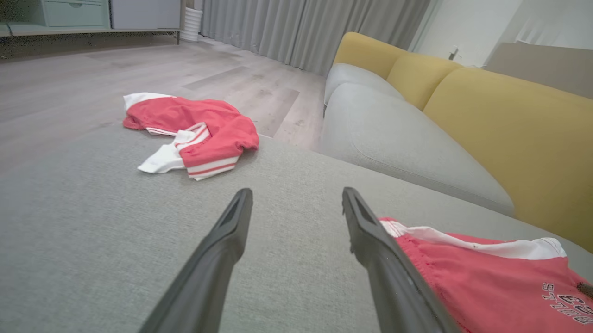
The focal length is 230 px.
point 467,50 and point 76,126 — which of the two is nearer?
point 76,126

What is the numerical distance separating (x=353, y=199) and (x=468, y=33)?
251.7cm

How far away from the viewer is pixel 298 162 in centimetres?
38.7

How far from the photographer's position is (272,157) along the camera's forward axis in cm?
37.8

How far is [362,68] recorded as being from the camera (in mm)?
2556

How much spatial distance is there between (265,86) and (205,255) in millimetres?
2227

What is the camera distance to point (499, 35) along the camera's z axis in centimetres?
142.9

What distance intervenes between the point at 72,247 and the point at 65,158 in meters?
0.15

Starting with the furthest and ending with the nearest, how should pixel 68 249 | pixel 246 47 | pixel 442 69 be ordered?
pixel 246 47 > pixel 442 69 > pixel 68 249

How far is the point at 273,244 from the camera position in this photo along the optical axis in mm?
230

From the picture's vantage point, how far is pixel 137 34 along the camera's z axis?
234.3 centimetres

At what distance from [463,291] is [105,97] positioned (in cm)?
154.2

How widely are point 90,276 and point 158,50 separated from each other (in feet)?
8.47

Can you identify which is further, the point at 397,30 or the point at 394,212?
the point at 397,30

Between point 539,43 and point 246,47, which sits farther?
point 246,47

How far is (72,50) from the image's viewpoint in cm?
149.5

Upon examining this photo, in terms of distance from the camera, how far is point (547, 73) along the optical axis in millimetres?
1041

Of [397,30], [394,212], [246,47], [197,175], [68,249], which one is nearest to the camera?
[68,249]

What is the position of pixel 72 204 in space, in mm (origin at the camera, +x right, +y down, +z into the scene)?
(-219, 26, 210)

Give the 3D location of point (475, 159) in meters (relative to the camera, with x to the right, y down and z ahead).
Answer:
(0.729, -0.072, 0.910)

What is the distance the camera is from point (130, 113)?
1.148 feet

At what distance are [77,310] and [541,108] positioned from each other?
3.879ft

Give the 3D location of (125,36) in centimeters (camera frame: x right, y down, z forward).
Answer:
(-169.4, -139.2, 213.7)
